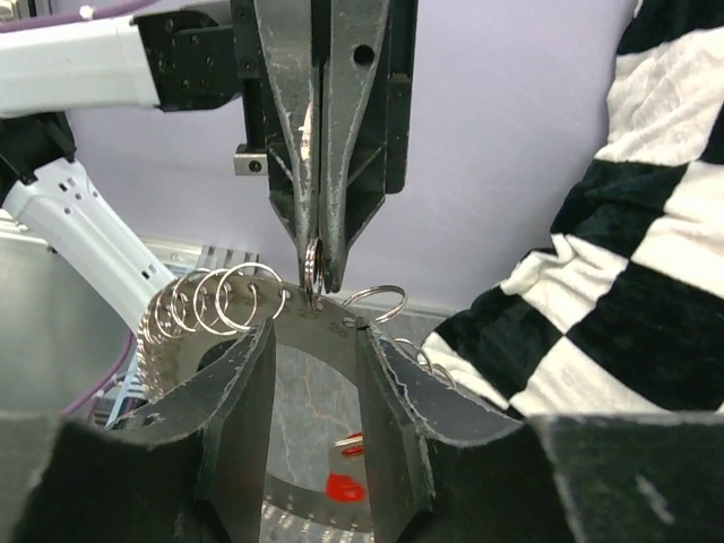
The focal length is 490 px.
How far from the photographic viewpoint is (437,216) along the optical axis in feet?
2.533

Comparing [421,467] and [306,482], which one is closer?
[421,467]

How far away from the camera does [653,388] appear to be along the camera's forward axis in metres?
0.570

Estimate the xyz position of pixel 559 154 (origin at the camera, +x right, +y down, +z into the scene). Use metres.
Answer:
(0.278, -0.166, 0.718)

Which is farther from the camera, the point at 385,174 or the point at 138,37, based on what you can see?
the point at 138,37

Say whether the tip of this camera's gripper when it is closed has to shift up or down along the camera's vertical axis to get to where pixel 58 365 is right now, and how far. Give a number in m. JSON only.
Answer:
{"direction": "down", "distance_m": 0.094}

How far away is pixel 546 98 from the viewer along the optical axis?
66.7cm

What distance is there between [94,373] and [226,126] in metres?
0.364

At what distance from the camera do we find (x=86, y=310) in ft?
2.026

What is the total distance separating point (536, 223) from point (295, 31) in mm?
688

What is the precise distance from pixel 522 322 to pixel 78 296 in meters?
0.601

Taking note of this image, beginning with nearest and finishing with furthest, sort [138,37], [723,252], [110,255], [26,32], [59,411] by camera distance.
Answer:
[138,37] → [26,32] → [110,255] → [59,411] → [723,252]

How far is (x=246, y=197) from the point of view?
73.2 cm

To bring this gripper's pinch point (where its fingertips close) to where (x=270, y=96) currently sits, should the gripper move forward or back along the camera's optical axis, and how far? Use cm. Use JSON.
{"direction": "forward", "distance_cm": 4.4}

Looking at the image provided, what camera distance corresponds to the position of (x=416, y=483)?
0.203 ft

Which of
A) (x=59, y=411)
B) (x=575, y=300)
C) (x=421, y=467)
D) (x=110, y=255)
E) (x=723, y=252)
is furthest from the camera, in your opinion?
(x=575, y=300)

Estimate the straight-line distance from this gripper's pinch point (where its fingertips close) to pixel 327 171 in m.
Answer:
0.051

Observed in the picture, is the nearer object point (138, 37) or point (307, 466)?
point (138, 37)

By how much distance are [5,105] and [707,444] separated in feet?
1.463

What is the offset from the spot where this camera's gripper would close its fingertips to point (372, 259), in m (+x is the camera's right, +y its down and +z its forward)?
(0.031, -0.037, 0.669)

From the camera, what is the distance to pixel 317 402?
608mm

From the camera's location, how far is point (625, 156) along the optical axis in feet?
2.101

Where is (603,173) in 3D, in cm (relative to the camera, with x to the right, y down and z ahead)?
(31.1, -12.7, 66.1)

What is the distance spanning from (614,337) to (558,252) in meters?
0.128

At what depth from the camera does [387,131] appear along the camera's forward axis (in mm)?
204

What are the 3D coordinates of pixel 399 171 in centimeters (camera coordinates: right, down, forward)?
(1.6, -4.4, 21.9)

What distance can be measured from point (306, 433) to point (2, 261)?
48.8cm
